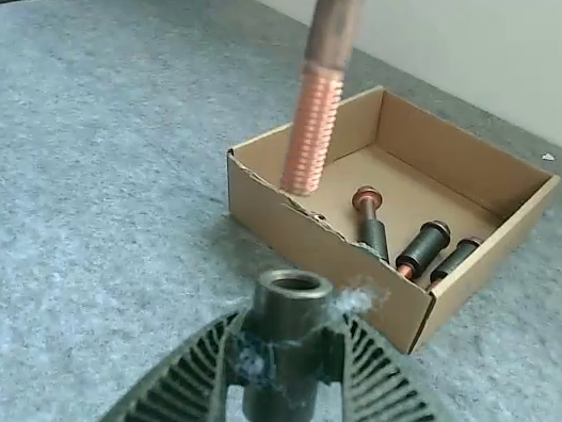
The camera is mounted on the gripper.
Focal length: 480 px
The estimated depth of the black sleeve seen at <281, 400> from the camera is 10.5 centimeters.
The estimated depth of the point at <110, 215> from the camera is 31.8 centimeters.
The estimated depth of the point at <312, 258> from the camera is 27.3 centimeters.
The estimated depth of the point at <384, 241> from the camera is 29.3 centimeters.
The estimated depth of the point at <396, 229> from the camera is 32.5 centimeters.
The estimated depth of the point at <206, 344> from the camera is 10.5 centimeters.
